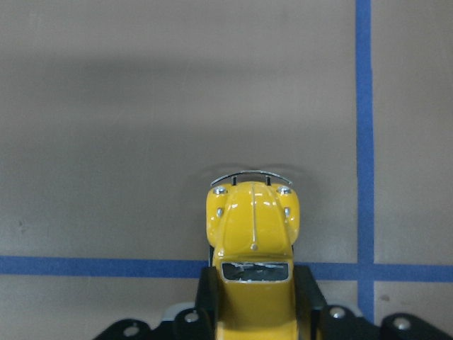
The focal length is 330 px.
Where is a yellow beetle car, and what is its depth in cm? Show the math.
Pixel: (252, 215)
Edges: (211, 255), (292, 255)
Size in pixels = 292 - 211 = 81 px
Real size ≈ 3.7 cm
Depth = focal length · real size / size in pixels = 330 · 3.7 / 81 = 15.1 cm
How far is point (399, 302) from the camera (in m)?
0.193
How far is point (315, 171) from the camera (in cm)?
19.8
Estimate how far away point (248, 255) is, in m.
0.147
